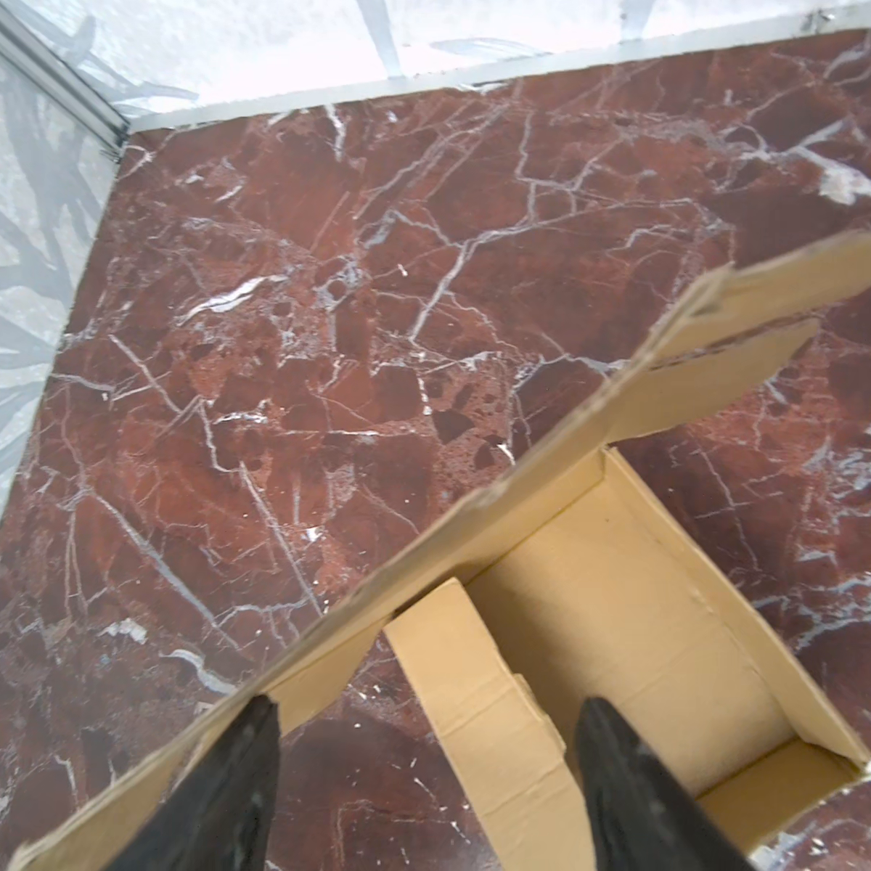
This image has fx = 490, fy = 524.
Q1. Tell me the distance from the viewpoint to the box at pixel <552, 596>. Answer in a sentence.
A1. From where the picture was taken, the box at pixel <552, 596> is about 29.6 cm away.

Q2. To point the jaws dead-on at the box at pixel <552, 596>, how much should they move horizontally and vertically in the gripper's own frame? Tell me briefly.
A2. The gripper should go 8.2 cm right and 12.5 cm down.

